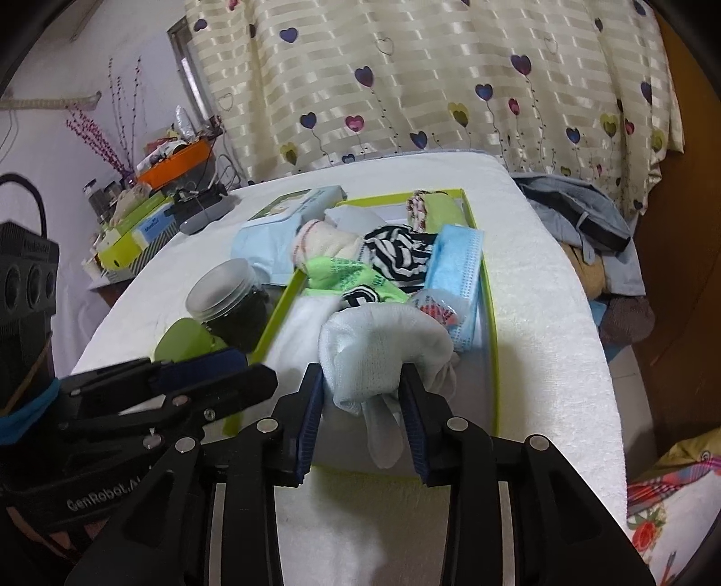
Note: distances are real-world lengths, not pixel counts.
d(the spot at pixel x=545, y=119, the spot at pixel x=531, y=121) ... 4.6 centimeters
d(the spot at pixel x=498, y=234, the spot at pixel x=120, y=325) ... 59.0 centimeters
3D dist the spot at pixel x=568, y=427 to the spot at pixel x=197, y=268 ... 49.7 centimeters
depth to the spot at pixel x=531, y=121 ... 53.2 centimeters
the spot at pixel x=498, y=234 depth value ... 25.9 centimeters
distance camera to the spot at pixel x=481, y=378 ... 15.1 centimeters
